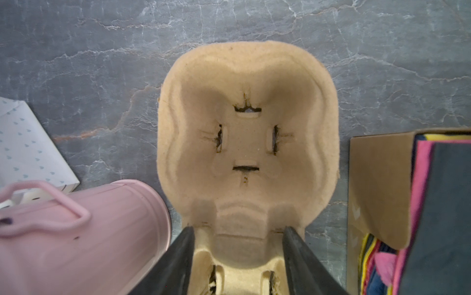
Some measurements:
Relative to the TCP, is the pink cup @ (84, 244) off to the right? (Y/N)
N
